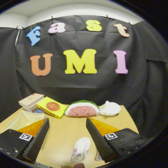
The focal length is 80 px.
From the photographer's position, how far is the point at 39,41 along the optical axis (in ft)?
2.46

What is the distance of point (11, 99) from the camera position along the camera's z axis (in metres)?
0.69

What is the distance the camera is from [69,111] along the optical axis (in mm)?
584

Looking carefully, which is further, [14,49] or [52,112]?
[14,49]

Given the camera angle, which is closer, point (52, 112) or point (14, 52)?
point (52, 112)

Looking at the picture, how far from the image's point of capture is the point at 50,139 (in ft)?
1.03

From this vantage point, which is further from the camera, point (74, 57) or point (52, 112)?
point (74, 57)

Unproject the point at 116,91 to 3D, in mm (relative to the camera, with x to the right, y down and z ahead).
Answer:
(401, 92, 862)

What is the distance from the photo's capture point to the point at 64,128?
1.467 ft

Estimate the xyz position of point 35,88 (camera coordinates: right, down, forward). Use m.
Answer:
(-0.662, 0.071, 0.884)

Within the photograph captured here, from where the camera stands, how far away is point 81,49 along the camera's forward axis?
0.77 metres

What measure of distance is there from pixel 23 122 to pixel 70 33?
45.55 inches

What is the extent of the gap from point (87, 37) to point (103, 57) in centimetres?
33.4

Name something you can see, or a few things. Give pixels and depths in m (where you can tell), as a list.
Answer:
- wooden table (62, 137): 0.353 m
- watermelon-slice plush (82, 108): 0.584 m
- pale translucent storage box (22, 119): 0.341 m
- small white shoe (81, 149)
- yellow book (52, 107): 0.612 m
- white plush (110, 108): 0.578 m

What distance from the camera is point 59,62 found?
81.8 centimetres

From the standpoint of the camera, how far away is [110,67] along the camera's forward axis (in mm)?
801

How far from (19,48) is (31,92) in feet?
2.78

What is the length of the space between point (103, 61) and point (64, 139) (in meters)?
0.90
